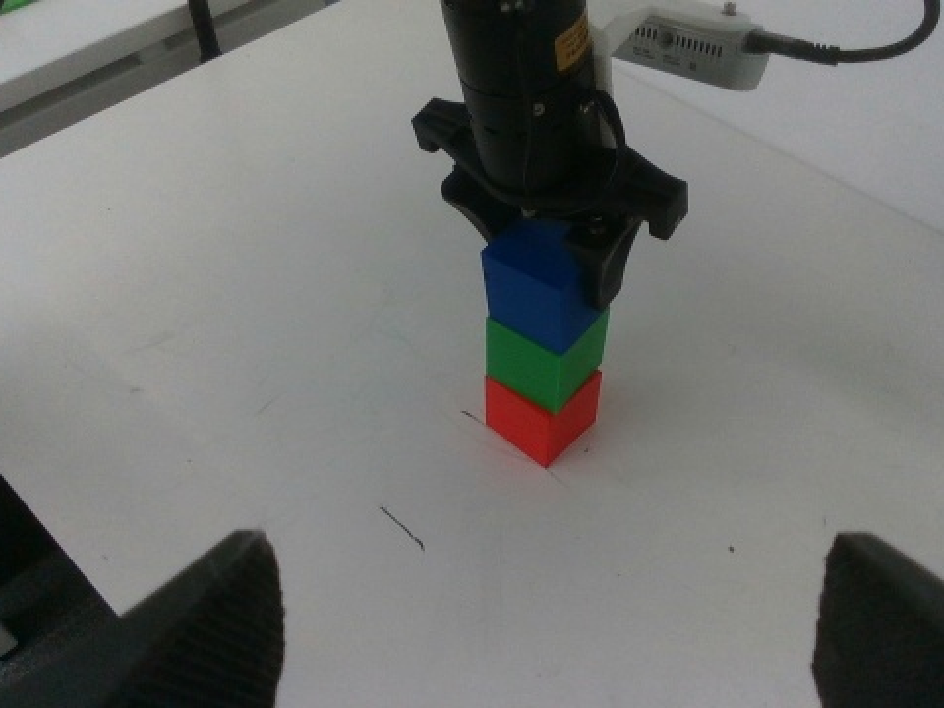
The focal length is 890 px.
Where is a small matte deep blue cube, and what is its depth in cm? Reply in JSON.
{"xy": [535, 301], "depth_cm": 44.0}
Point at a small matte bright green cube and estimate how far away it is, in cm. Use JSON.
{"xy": [543, 374], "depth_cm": 48.6}
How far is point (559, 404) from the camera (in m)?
0.503
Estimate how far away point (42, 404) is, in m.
0.566
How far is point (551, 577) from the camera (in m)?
0.494
